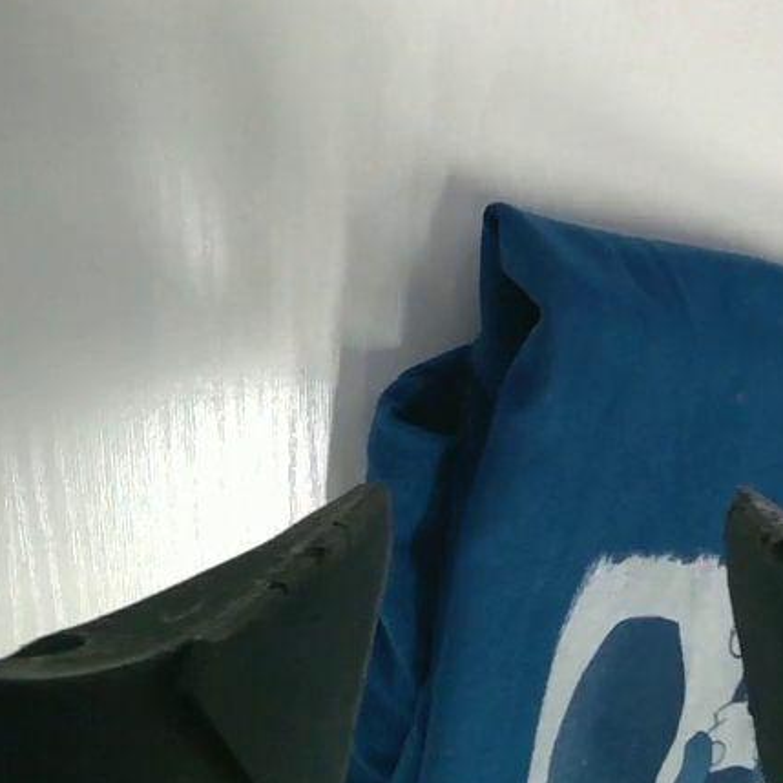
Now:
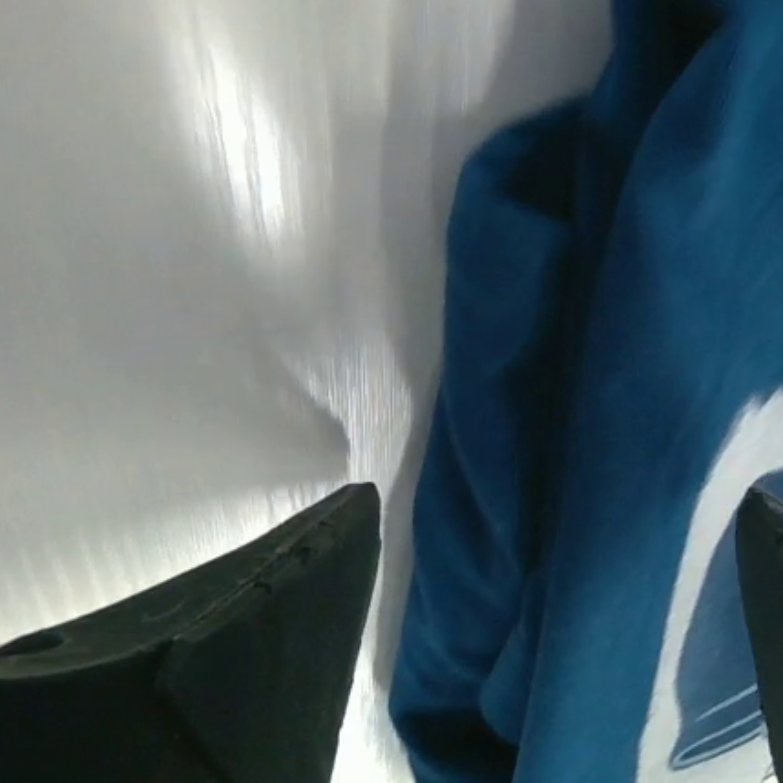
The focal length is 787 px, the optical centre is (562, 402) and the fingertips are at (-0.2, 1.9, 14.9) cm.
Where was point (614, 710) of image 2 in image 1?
out of view
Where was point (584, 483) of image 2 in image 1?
[458, 621]
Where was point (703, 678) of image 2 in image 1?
out of view
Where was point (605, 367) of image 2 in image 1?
[481, 534]
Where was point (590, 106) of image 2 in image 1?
[473, 354]
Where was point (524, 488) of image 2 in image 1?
[417, 625]
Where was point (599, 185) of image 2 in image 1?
[471, 412]
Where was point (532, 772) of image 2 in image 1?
out of view
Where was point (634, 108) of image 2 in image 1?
[496, 360]
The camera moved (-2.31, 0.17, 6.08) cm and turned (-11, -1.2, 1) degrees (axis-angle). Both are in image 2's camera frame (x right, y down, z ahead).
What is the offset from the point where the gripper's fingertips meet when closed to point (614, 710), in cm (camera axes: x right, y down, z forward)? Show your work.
Same point in image 1: out of view, so can't triangulate
Depth by eye ≈ 16.7 cm
Right of the camera = (x - centre x) × depth / focal length = (614 - 562) × 16.7 / 787 = 1.1 cm
Down from the camera = (y - centre y) × depth / focal length = (710 - 402) × 16.7 / 787 = 6.5 cm
From the fingertips = (right, down, depth) - fingertips = (1.1, 6.5, 16.7) - (-0.2, 1.9, 14.9) = (1.3, 4.6, 1.8) cm
Would the fingertips close on that exact spot? no
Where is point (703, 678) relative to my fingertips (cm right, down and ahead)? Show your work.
Same point in image 1: out of view, so can't triangulate
Depth by eye ≈ 18.4 cm
Right of the camera = (x - centre x) × depth / focal length = (703 - 562) × 18.4 / 787 = 3.3 cm
Down from the camera = (y - centre y) × depth / focal length = (678 - 402) × 18.4 / 787 = 6.5 cm
From the fingertips = (right, down, depth) - fingertips = (3.3, 6.5, 18.4) - (-0.2, 1.9, 14.9) = (3.5, 4.6, 3.5) cm
Would the fingertips close on that exact spot? no
